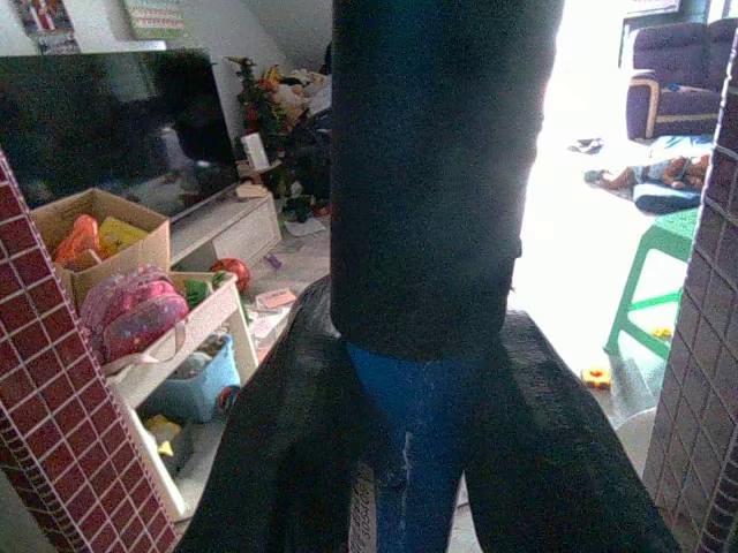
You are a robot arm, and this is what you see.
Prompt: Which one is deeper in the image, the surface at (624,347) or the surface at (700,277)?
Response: The surface at (624,347).

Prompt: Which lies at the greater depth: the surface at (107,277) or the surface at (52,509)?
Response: The surface at (107,277).

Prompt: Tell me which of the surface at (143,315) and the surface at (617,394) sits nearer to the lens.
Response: The surface at (143,315).

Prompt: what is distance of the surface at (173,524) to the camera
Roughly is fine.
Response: 101 cm.

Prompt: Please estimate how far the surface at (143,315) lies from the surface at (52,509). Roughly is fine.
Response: 38 cm.

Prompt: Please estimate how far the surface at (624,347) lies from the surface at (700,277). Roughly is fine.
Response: 108 cm.

